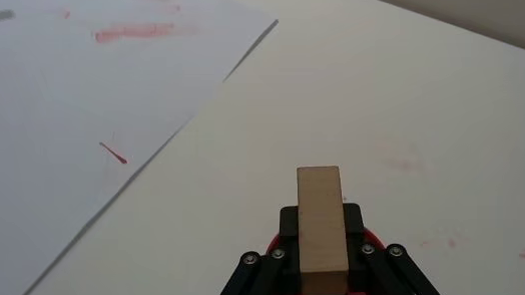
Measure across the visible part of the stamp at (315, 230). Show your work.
Physical size ≈ 1.8 cm
Edge pixels: (298, 232), (345, 229)
Size in the image = √((345 - 298)² + (232 - 229)²) = 47 px
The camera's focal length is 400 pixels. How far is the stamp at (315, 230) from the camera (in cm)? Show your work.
Depth = focal length × physical size / size in the image = 400 × 1.8 / 47 = 15.3 cm
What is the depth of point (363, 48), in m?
0.330
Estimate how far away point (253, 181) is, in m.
0.238
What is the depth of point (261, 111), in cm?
27.1
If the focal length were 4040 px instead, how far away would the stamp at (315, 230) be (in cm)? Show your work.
Depth = focal length × physical size / size in the image = 4040 × 1.8 / 47 = 154.7 cm
